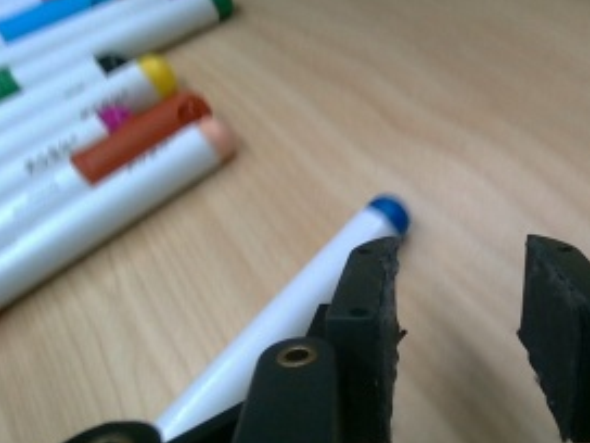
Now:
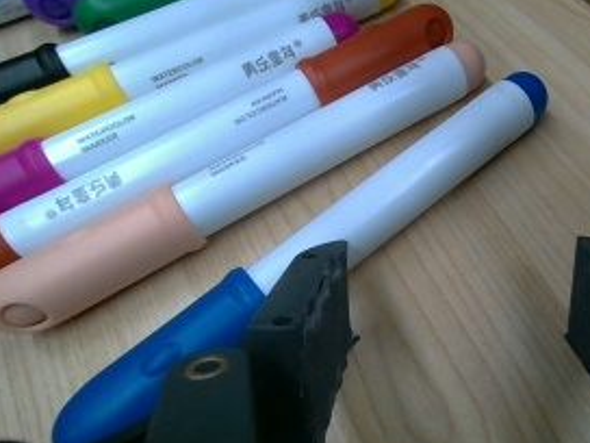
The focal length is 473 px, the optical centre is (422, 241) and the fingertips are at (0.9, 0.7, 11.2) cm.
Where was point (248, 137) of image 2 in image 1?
[19, 225]
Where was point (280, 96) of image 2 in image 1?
[52, 186]
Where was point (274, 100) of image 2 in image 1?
[46, 190]
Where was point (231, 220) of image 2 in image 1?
[15, 296]
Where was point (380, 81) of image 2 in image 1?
[136, 163]
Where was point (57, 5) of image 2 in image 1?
out of view
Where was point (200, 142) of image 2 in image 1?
out of view
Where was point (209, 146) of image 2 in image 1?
out of view
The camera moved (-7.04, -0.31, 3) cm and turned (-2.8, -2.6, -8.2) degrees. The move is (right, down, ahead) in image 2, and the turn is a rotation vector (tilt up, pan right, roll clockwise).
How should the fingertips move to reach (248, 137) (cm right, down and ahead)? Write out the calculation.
Match in image 1: (19, 225)
Lens distortion: small
Corrected for the turn = (19, 225) rotated by (2.8, 2.6, 8.2) degrees = (60, 149)
Parallax in x = 60 − 248 = -188 px
Pixels from centre = 60 − 422 = -362 px
Depth = (focal length × move right − pixels from centre × move ahead) / parallax = (473 × (-7.04) − (-362) × 3) / (-188) = (-3329.92 − (-1086)) / (-188) = -2243.92 / (-188) = 11.9 cm
Right of the camera = (x − centre x) × depth / focal length = (248 − 422) × 11.9 / 473 = -4.4 cm
Down from the camera = (y − centre y) × depth / focal length = (137 − 241) × 11.9 / 473 = -2.6 cm
Offset = (right, down, depth) − fingertips = (-4.4, -2.6, 11.9) − (0.9, 0.7, 11.2) = (-5.3, -3.3, 0.7) cm
If I closed now, would that point be between the fingertips? no
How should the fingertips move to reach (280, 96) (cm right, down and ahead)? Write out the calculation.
Match in image 1: (52, 186)
Lens distortion: small
Corrected for the turn = (52, 186) rotated by (2.8, 2.6, 8.2) degrees = (95, 115)
Parallax in x = 95 − 280 = -185 px
Pixels from centre = 95 − 422 = -327 px
Depth = (focal length × move right − pixels from centre × move ahead) / parallax = (473 × (-7.04) − (-327) × 3) / (-185) = (-3329.92 − (-981)) / (-185) = -2348.92 / (-185) = 12.7 cm
Right of the camera = (x − centre x) × depth / focal length = (280 − 422) × 12.7 / 473 = -3.8 cm
Down from the camera = (y − centre y) × depth / focal length = (96 − 241) × 12.7 / 473 = -3.9 cm
Offset = (right, down, depth) − fingertips = (-3.8, -3.9, 12.7) − (0.9, 0.7, 11.2) = (-4.7, -4.6, 1.5) cm
If I closed now, would that point be between the fingertips? no
